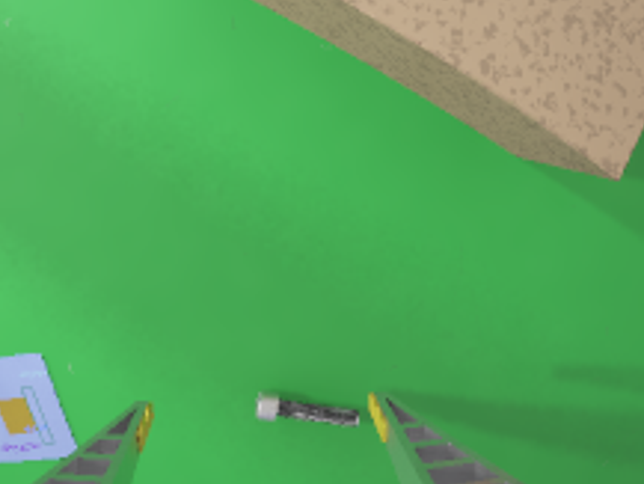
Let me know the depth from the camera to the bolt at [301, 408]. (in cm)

23.3cm

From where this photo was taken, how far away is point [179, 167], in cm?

21.3cm

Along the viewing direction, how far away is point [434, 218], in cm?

22.9cm

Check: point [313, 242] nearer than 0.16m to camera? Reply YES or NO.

NO

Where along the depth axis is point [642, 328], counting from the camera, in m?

0.256m

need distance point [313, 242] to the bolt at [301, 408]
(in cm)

6.9cm

